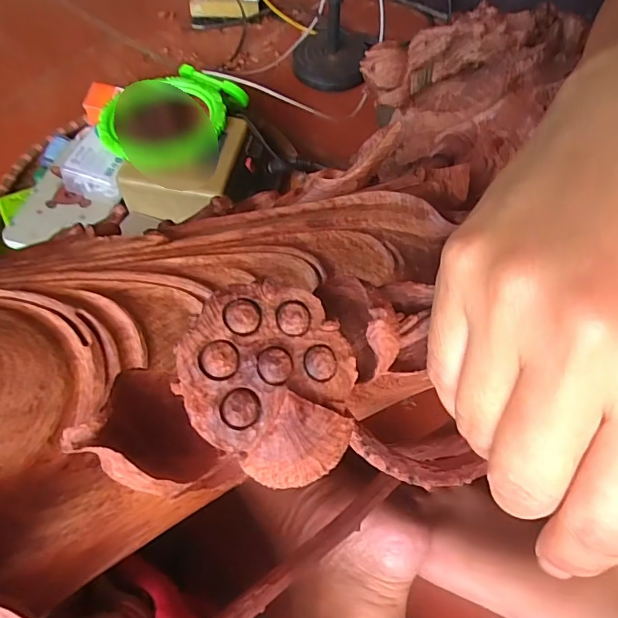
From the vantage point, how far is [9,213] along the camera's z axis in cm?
47.0

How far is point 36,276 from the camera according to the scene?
15.9 centimetres

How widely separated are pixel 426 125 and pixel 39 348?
10.54 inches

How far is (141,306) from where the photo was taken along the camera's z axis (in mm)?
166

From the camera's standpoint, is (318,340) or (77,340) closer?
(318,340)

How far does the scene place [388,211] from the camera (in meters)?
0.211

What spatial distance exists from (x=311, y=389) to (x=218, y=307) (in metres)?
0.031

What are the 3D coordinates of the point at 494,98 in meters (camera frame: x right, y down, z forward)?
(0.114, -0.130, 0.292)

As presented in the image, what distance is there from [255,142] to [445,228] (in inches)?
13.63

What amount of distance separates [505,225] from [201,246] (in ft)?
0.378

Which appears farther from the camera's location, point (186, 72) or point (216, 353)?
point (186, 72)

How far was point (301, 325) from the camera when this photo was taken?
12.0 centimetres

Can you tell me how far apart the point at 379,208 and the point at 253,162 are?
0.313m

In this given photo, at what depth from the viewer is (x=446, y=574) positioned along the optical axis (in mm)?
334

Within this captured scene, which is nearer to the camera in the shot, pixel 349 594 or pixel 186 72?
pixel 349 594

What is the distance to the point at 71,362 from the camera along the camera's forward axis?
14.8cm

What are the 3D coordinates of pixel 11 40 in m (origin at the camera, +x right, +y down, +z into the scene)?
(-0.415, -0.374, 0.661)

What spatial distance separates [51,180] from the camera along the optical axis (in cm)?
48.3

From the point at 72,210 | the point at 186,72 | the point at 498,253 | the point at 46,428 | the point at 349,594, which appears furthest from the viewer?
the point at 186,72

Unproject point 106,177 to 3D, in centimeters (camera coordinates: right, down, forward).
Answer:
(-19.8, -12.8, 46.2)

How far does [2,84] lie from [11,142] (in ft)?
0.298

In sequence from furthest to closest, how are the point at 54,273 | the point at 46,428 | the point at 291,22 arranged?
1. the point at 291,22
2. the point at 54,273
3. the point at 46,428

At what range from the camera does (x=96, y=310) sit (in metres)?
0.158
